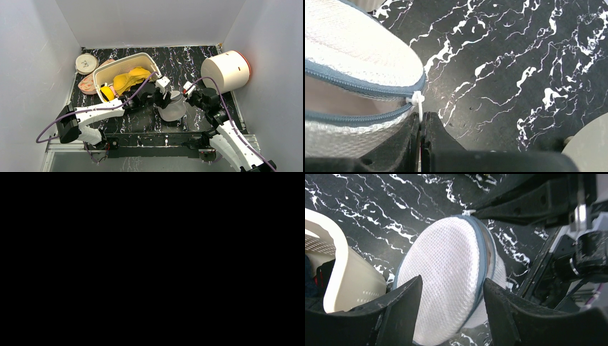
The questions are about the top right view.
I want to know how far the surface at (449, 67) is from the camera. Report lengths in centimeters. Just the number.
33.7
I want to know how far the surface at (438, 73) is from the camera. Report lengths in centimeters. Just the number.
32.8
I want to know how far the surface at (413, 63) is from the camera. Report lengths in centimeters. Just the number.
14.8
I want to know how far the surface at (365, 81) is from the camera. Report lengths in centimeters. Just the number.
11.4
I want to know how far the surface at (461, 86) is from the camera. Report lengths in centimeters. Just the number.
33.8
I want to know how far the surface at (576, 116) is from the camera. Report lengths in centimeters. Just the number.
41.5
